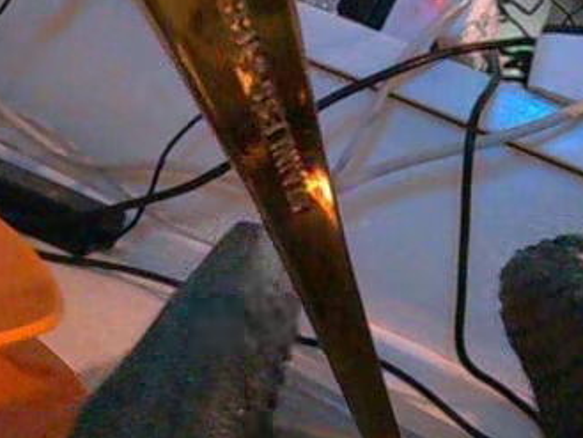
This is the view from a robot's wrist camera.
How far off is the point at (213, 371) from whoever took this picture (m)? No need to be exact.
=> 0.07
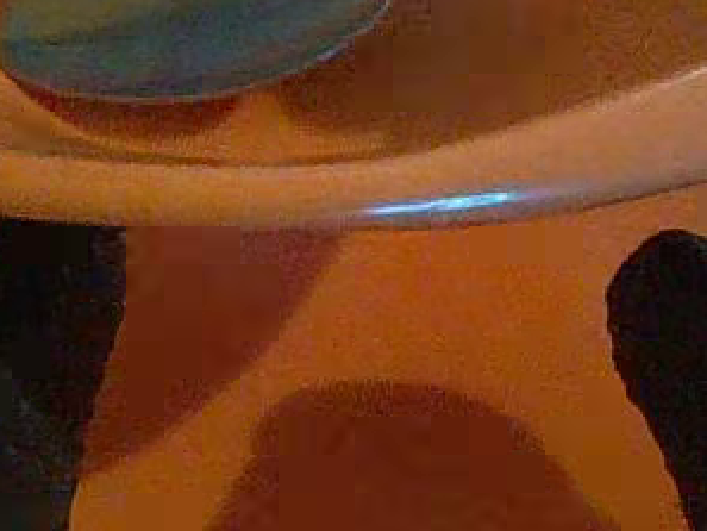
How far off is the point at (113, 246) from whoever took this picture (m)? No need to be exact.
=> 0.09
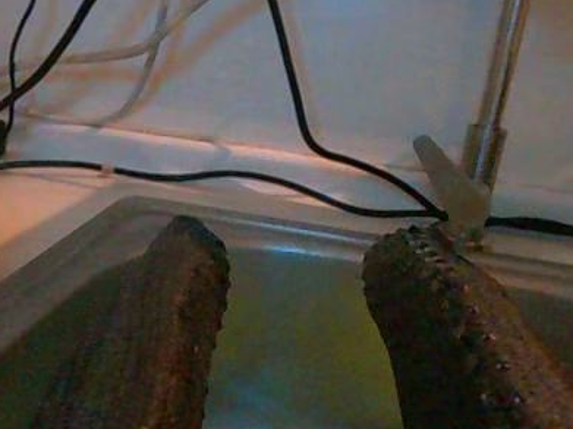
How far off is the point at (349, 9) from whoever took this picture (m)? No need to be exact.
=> 0.42
